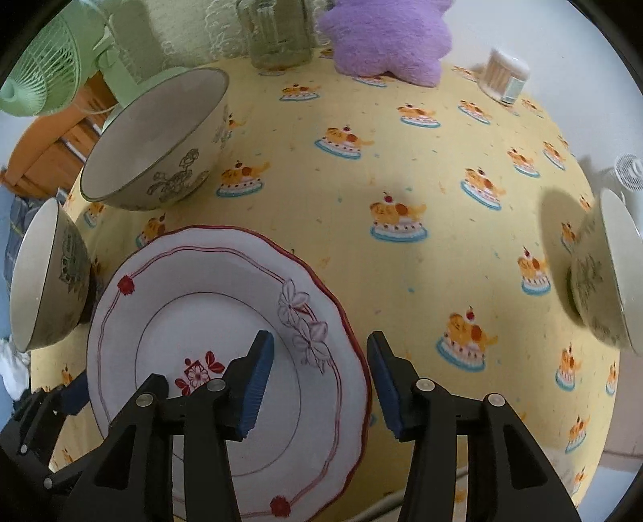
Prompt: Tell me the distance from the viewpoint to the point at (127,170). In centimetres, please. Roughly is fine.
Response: 14 cm

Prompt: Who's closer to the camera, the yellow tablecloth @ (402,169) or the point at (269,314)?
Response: The point at (269,314)

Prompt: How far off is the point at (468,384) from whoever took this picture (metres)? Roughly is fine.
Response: 0.12 m

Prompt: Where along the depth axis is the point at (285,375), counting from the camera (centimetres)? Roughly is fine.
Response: 12 cm

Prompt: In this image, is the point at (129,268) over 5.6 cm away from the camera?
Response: Yep

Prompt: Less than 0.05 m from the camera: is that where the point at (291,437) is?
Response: Nope

